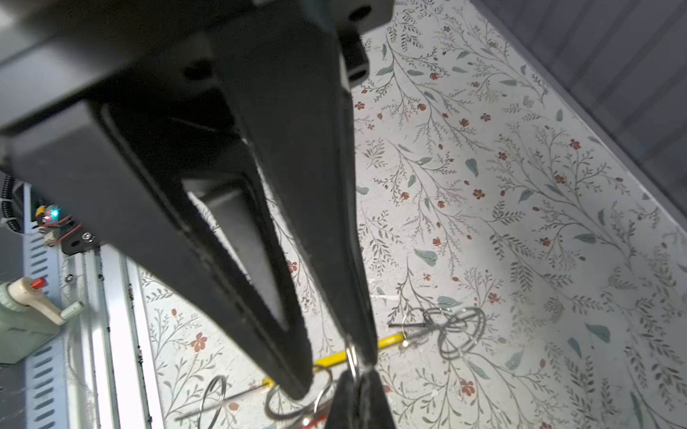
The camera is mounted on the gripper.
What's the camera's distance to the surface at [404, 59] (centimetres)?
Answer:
58.4 cm
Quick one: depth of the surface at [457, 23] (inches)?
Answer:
24.6 in
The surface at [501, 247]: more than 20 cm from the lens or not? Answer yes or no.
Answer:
Yes
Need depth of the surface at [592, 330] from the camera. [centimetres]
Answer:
38.7 cm
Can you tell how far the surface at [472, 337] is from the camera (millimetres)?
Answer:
389 mm
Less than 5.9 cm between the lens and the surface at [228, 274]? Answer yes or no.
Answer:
No
